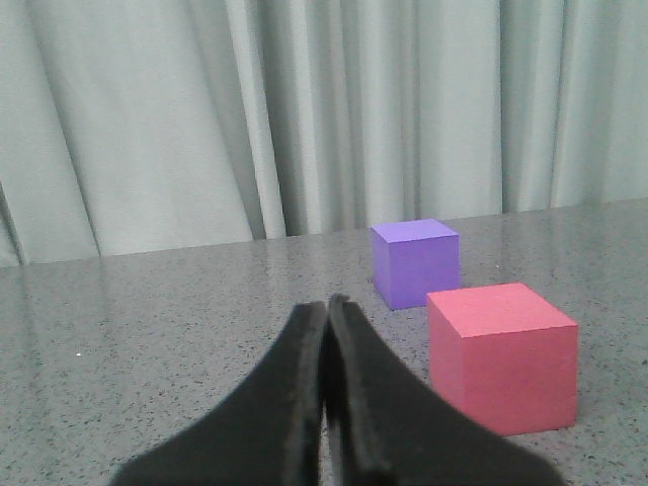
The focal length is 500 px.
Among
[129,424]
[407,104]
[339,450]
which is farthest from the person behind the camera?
[407,104]

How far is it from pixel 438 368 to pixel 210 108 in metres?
0.458

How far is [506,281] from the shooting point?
46.2cm

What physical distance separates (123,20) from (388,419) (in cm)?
64.1

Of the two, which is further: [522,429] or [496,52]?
[496,52]

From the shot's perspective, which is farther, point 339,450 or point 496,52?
point 496,52

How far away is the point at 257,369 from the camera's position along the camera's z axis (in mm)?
82

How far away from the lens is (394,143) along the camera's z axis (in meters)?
0.663

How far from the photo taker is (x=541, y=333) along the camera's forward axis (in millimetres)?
247

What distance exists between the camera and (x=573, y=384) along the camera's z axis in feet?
0.839

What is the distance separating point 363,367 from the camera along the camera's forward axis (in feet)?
0.267

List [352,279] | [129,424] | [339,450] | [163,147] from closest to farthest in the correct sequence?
1. [339,450]
2. [129,424]
3. [352,279]
4. [163,147]

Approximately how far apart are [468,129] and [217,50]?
343mm

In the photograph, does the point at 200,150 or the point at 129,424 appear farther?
the point at 200,150

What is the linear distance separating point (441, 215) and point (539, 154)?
154mm

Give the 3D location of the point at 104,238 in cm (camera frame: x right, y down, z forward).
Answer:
(-28.9, 2.4, 65.7)

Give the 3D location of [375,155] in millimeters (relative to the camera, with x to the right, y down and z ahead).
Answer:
(67, -87, 664)

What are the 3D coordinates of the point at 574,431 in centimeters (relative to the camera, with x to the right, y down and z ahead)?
(12.9, 10.9, 25.8)

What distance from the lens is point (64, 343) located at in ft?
1.348

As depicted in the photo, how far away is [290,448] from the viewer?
0.058 m

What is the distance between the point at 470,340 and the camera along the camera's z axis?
24.5 cm

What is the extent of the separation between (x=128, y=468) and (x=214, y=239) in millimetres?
627

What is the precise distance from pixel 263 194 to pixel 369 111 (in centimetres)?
17.8
